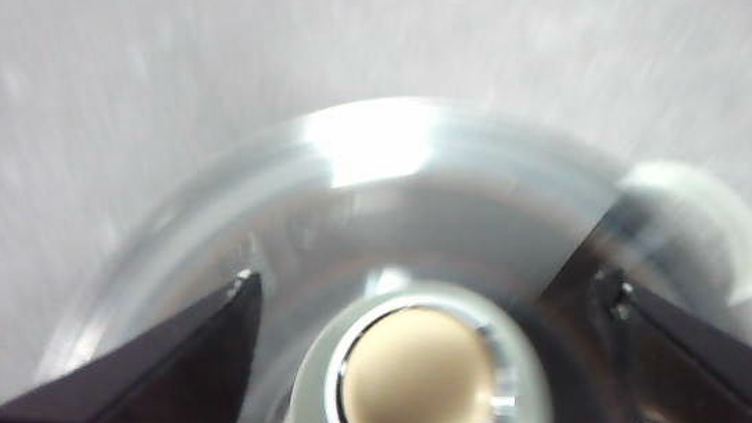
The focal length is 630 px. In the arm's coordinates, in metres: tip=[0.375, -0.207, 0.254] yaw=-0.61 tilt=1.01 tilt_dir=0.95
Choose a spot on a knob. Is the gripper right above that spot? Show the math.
Knob: pixel (419, 386)
Going straight down, the gripper lands at: (427, 361)
Gap right in the image ≈ -0.003 m
Gap up in the image ≈ -0.007 m
Image right, in the arm's axes = (cos(yaw), sin(yaw)) = (cos(-0.61), sin(-0.61)) = (0.820, -0.573)
Image up, in the arm's axes = (-sin(yaw), cos(yaw)) = (0.573, 0.820)
Move = gap right * image right + gap up * image up = -0.003 * (0.820, -0.573) + (-0.007) * (0.573, 0.820) = (-0.006, -0.004) m
Target = tip + move = (0.375, -0.207) + (-0.006, -0.004) = (0.369, -0.211) m
Distance to move = sqrt((-0.006)^2 + (-0.004)^2) = 0.007 m
Lined up (within 0.02 m)? 0.007 < 0.02, so yes
